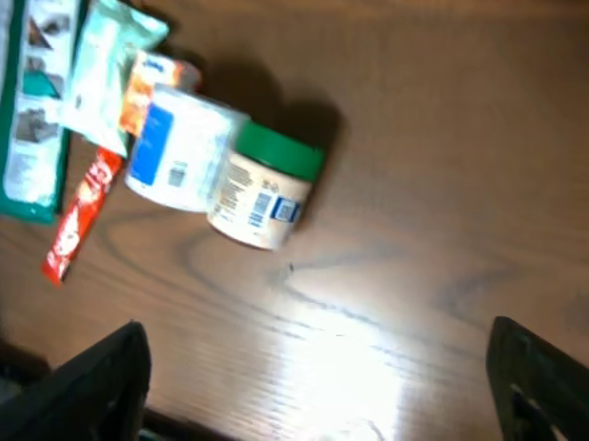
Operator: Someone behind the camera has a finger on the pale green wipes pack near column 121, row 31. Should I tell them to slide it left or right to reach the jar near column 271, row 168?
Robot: Right
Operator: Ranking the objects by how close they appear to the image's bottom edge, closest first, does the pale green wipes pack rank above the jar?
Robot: No
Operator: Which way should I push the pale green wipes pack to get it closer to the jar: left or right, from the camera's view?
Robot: Right
